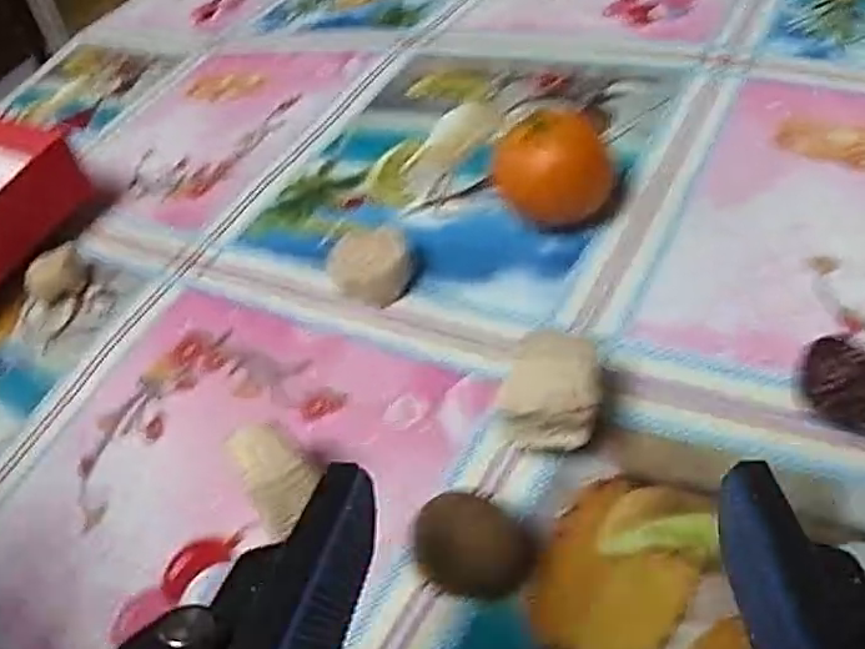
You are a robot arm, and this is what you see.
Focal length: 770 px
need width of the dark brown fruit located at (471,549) approximately 1.0 inches
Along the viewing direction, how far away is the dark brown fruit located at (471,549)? approximately 5.4 inches
